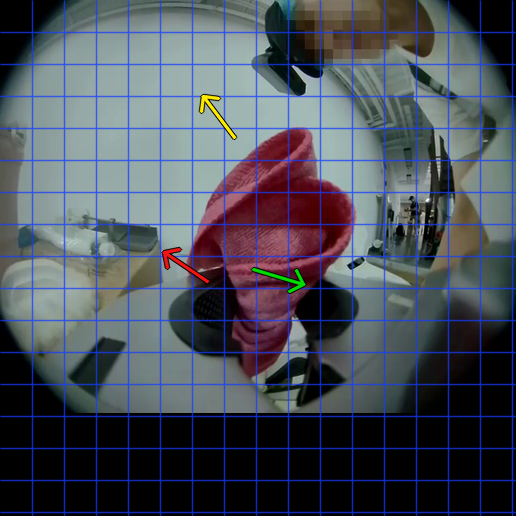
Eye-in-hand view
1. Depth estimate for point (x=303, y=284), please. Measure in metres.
about 0.053 metres
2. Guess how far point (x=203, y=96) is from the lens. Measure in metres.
about 0.444 metres
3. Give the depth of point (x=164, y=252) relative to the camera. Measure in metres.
about 0.397 metres
